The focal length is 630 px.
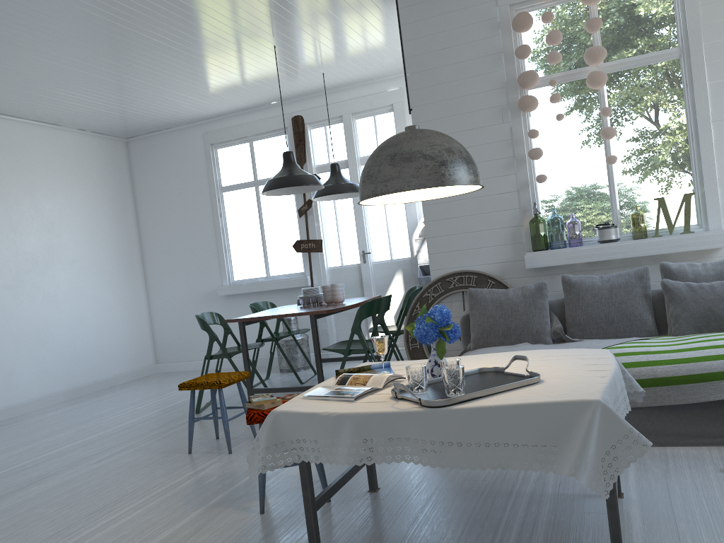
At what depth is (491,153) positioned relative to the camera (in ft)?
17.8

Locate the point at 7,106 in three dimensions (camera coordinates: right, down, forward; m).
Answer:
(-4.21, -2.10, 7.45)

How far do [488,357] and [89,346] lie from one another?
6.90 meters

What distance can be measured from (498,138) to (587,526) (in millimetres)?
3471

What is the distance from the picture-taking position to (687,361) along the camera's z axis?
3766 millimetres

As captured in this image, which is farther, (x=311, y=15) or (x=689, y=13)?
(x=311, y=15)

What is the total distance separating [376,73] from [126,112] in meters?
3.33

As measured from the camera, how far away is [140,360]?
954 centimetres

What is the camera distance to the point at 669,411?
3733 millimetres

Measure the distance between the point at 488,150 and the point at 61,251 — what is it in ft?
19.5

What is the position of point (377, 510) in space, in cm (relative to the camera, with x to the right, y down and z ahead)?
(8, 120, 330)

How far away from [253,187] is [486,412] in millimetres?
7237

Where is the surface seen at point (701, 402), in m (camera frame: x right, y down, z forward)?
(1.99, 0.70, 3.67)

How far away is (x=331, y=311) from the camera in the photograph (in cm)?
573

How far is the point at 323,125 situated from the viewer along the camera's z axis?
8570 mm

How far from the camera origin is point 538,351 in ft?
11.1

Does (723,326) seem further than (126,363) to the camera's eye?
No

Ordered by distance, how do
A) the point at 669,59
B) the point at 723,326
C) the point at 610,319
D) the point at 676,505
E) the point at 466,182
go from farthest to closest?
the point at 669,59
the point at 610,319
the point at 723,326
the point at 676,505
the point at 466,182

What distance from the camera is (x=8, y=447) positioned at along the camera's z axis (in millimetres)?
5887

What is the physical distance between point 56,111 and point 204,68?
2.28 m

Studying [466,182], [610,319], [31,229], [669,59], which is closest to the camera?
[466,182]

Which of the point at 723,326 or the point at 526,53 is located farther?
the point at 526,53

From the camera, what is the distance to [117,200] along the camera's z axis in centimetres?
944
